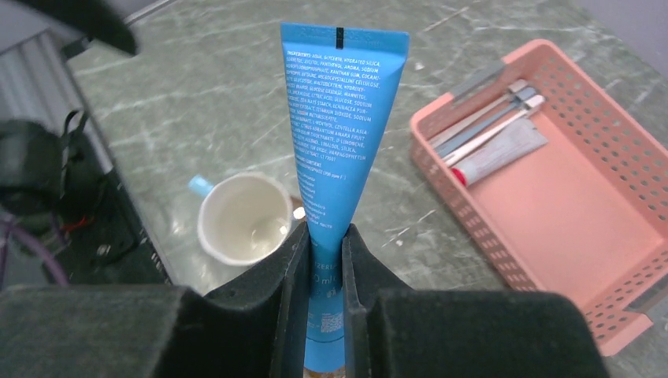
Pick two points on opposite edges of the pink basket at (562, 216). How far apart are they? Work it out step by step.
Real span ≈ 21.4 cm
Opposite edges: (487, 255), (645, 132)
Span in the image = √((645 − 487)² + (255 − 132)²) = 200 px
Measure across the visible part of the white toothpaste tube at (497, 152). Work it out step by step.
Real span ≈ 3.8 cm
Opposite edges: (491, 139), (505, 166)
Span in the image = √((505 − 491)² + (166 − 139)²) = 30 px
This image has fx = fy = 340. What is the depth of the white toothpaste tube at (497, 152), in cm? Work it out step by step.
Depth = focal length × real span / span in the image = 340 × 3.8 / 30 = 43.1 cm
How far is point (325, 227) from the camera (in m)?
0.121
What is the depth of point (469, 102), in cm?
43.2
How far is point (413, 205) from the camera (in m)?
0.438
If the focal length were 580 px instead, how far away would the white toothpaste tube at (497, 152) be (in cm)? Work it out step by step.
Depth = focal length × real span / span in the image = 580 × 3.8 / 30 = 73.5 cm
